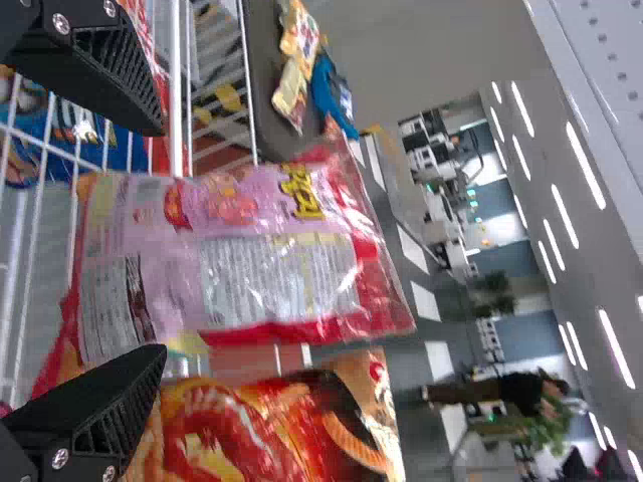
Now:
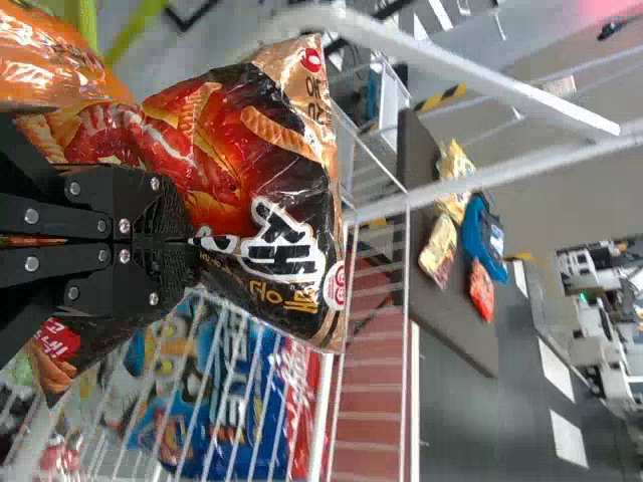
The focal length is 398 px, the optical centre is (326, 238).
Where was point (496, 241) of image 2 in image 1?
[346, 101]
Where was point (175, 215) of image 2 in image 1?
out of view
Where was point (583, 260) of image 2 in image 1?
[426, 155]
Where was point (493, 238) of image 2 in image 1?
[343, 98]
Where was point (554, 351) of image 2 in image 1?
[410, 236]
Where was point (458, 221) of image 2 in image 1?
[307, 77]
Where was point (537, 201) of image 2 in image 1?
[378, 67]
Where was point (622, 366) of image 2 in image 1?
[461, 241]
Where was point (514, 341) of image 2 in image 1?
hidden
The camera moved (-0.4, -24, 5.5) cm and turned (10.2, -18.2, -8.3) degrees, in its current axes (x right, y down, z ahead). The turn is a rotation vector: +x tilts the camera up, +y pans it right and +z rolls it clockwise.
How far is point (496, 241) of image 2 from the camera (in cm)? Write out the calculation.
Same point in image 1: (346, 101)
Lens distortion: small
Without the rotation = (346, 101) rotated by (-10.2, 18.2, 8.3) degrees = (491, 183)
Parallax in y = 183 - 241 = -58 px
Pixels from centre = 183 - 238 = -55 px
Depth = (focal length × move down - pixels from centre × move ahead) / parallax = (398 × (-24) - (-55) × 5.5) / (-58) = (-9552 - (-302.5)) / (-58) = -9249.5 / (-58) = 159.5 cm
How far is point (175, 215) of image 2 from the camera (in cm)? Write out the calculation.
Same point in image 1: out of view, so can't triangulate
Estimated depth ≈ 16.8 cm
